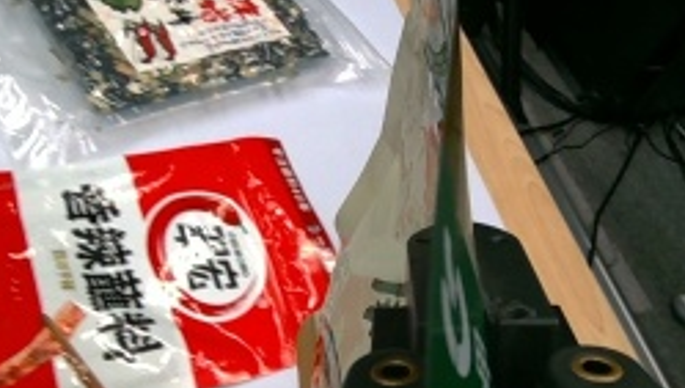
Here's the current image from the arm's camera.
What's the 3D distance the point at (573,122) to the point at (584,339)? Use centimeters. ~139.7 cm
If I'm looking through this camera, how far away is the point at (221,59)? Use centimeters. ~43.4 cm
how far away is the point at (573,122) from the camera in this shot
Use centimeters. ~167.1 cm
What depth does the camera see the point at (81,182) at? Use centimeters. ~35.7 cm
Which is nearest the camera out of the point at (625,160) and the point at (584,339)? the point at (584,339)
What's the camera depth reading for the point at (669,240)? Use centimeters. ~149.1 cm
